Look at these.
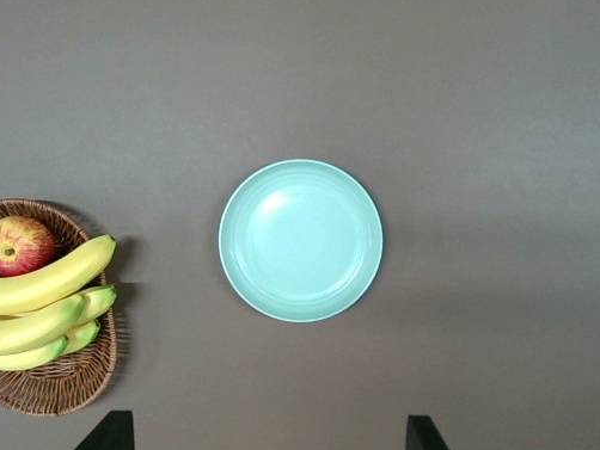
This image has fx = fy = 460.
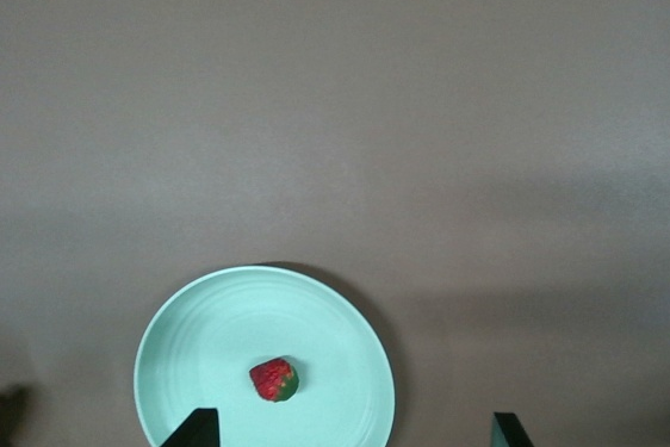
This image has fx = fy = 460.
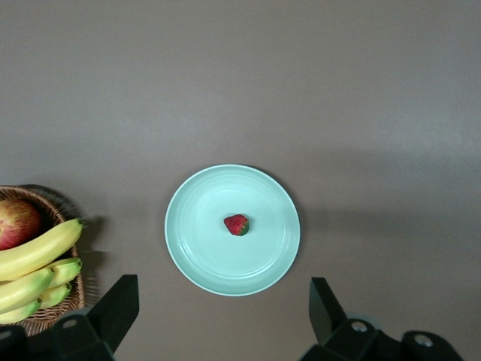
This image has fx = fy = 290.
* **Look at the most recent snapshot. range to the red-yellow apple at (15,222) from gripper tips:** 15.7 inches
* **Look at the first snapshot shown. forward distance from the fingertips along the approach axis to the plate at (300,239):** 16.7 inches
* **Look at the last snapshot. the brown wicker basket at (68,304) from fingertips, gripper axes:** Left 11.0 inches, down 6.6 inches and forward 11.9 inches
